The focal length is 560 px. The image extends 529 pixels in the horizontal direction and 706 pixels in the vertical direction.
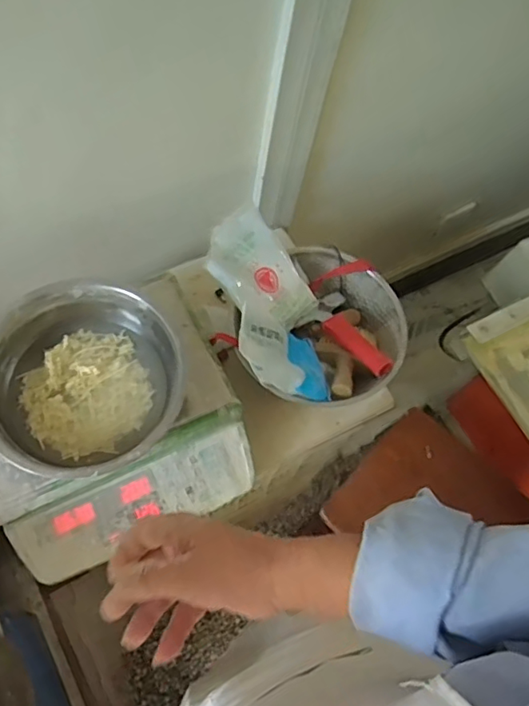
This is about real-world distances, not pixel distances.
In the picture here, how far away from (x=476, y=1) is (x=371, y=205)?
52.5 cm

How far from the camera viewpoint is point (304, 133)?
0.80 meters

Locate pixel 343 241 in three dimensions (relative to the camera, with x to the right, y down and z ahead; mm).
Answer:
(243, -350, 1808)

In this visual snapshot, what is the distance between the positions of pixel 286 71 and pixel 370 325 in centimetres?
36.3

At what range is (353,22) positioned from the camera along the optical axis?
4.869 ft

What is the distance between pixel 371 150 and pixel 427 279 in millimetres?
418

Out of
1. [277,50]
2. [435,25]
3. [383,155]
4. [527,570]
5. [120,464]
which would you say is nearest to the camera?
[527,570]

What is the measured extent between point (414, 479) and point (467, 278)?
0.93 meters

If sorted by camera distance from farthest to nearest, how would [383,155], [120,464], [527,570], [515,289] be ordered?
[383,155] > [515,289] > [120,464] > [527,570]

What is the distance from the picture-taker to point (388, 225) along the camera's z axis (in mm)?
1735

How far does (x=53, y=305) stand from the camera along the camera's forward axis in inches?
26.68

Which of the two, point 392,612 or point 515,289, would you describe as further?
point 515,289

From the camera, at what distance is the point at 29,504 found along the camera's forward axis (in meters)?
0.63

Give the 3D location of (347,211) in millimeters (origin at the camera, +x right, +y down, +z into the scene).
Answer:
(247, -428, 1751)

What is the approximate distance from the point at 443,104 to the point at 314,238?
517mm

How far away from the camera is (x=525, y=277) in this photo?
104.1 centimetres

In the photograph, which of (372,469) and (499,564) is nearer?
(499,564)

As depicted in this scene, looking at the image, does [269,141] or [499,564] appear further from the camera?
[269,141]

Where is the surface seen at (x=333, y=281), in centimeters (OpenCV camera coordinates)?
(10.2, -10.6, 86.2)

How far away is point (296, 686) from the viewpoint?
0.44 m

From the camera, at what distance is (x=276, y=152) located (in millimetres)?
800

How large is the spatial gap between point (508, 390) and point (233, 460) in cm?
49.3

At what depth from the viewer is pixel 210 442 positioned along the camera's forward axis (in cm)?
71.4
